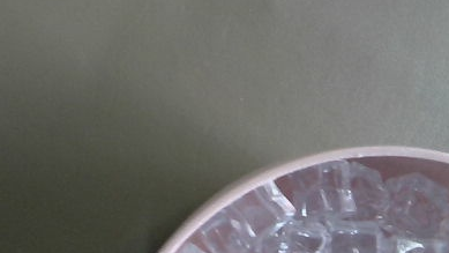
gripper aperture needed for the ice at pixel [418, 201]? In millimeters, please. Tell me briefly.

Just about 25 millimetres.

